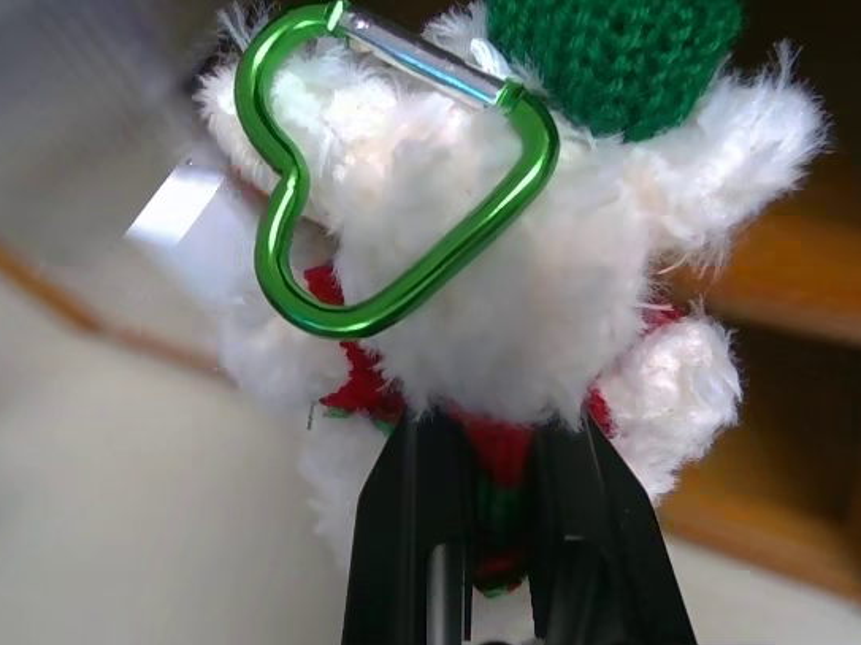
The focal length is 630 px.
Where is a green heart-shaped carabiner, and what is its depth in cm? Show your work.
Location: (338, 18)
Edges: (296, 326), (431, 44)
Apparent span = sqrt((431 - 296)**2 + (326 - 44)**2) = 313 px
Physical span ~ 3.9 cm
Depth = focal length * physical span / apparent span = 630 * 3.9 / 313 = 7.8 cm
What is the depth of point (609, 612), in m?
0.068
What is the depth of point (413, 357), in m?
0.085
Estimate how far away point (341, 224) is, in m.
0.084
